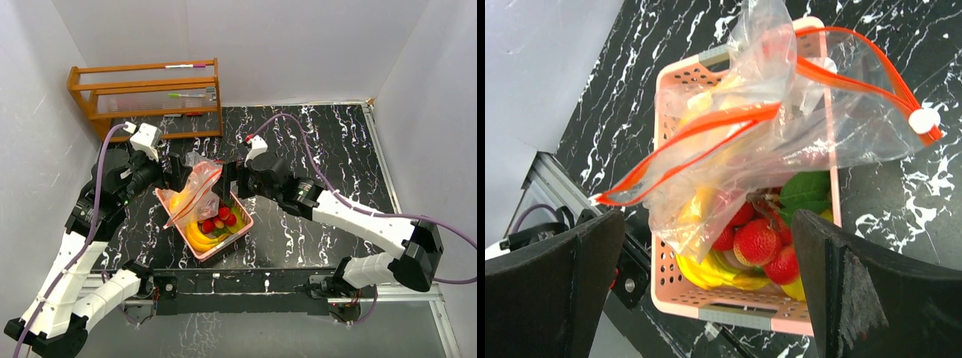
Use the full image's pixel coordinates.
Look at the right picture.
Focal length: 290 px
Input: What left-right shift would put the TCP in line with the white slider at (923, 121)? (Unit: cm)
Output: right by 14.0 cm
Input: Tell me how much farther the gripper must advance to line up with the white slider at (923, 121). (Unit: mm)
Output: 67 mm
